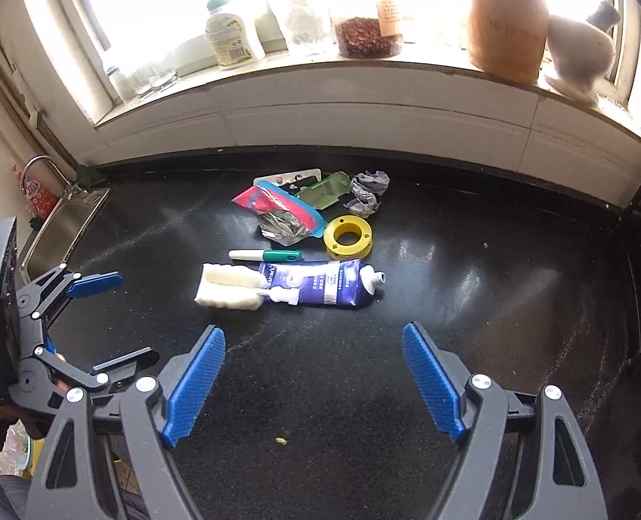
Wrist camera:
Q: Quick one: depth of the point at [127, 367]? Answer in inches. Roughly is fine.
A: around 6 in
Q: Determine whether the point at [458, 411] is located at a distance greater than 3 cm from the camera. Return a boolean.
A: true
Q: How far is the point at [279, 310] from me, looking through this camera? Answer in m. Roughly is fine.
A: around 0.30 m
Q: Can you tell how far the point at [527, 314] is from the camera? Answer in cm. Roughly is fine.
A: around 24 cm
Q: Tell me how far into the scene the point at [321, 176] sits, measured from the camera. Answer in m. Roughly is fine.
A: around 0.40 m
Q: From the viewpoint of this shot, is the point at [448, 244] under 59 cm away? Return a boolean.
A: true
